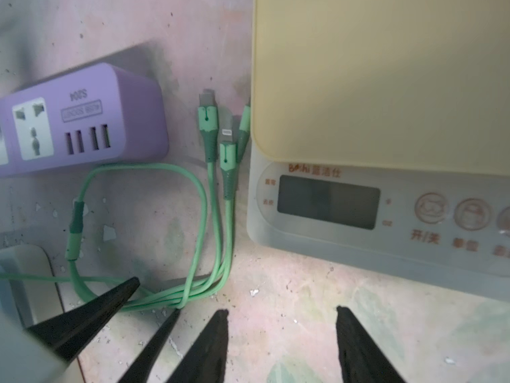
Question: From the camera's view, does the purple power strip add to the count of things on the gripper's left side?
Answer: yes

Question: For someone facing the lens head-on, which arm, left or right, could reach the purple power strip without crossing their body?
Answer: right

